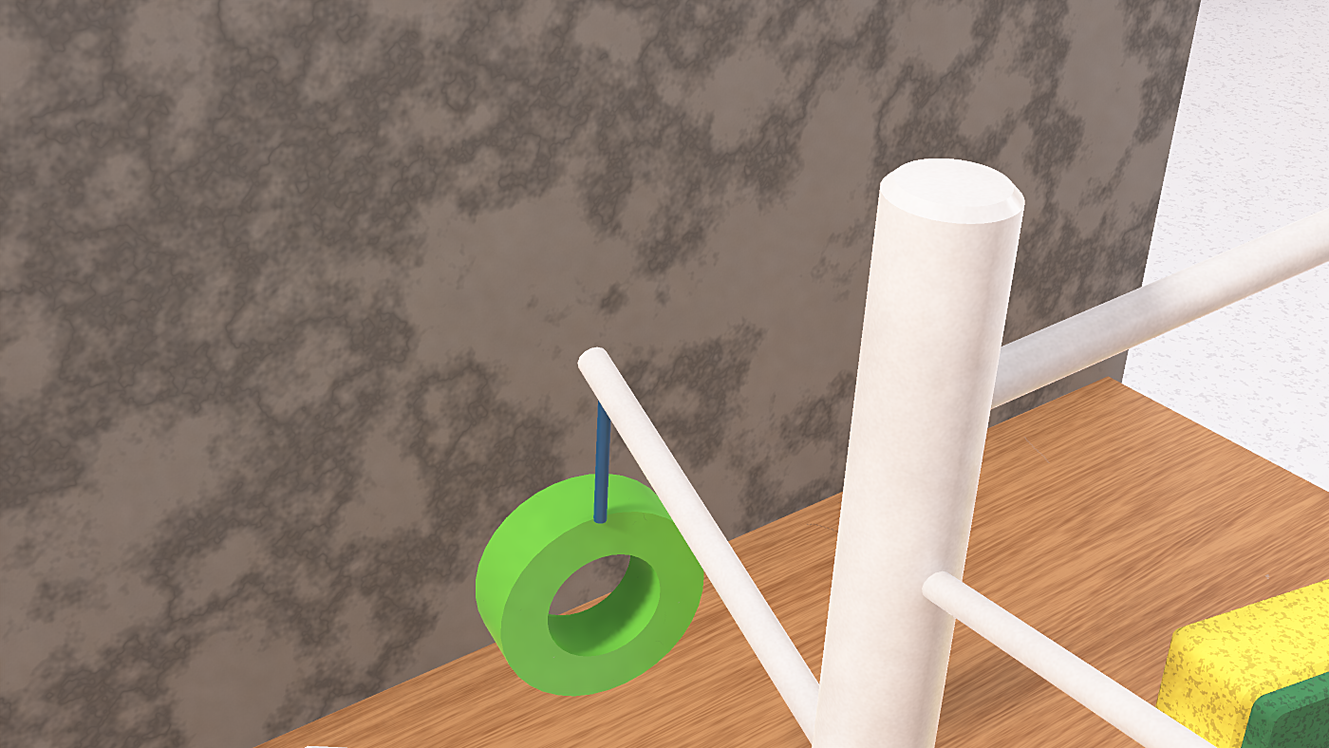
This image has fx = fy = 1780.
[request] Give me the range from the camera to the point at x=964, y=393. Reply in plain English.
[reply] The camera is 290 millimetres from the point at x=964, y=393.
[request] From the camera, how far is the point at x=1260, y=659? Reply in plain English.
[reply] Close to 360 millimetres.
[request] Quick sanity check: the point at x=479, y=638 more than 400 millimetres out from the camera? Answer yes or no.
[reply] Yes.
[request] Given the point at x=531, y=517 and the point at x=1165, y=543, return the one farther from the camera. Reply in plain English.
[reply] I think the point at x=1165, y=543.
[request] depth of the point at x=832, y=335
Reply in plain English.
[reply] Roughly 670 millimetres from the viewpoint.
[request] I'd like the distance from the camera to the point at x=134, y=117. Reply in plain English.
[reply] The depth is 451 millimetres.
[request] Could you work out the distance between the point at x=1260, y=659 and the point at x=964, y=393? Reply in plain English.
[reply] About 113 millimetres.
